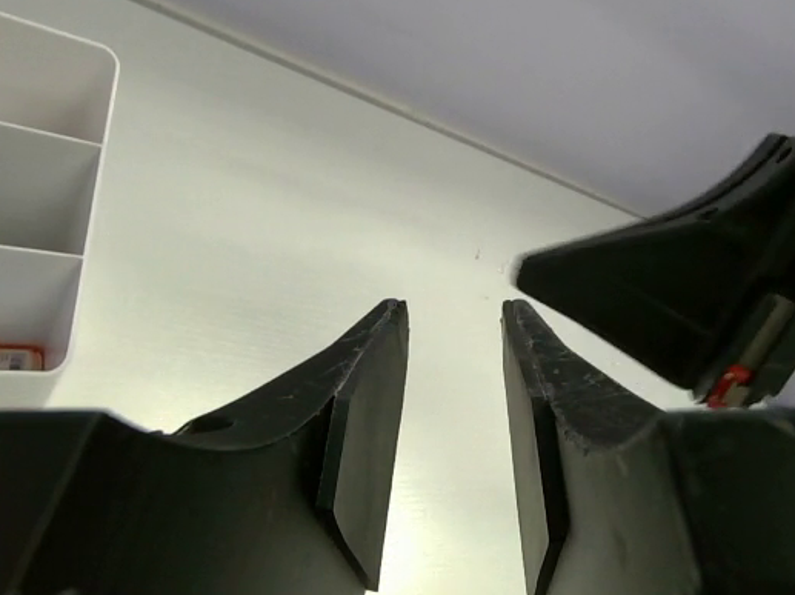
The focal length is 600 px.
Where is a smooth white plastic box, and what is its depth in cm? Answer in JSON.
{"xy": [46, 80], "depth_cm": 29.4}
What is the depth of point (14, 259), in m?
0.251
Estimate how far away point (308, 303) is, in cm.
44.2
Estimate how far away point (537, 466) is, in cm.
8.0
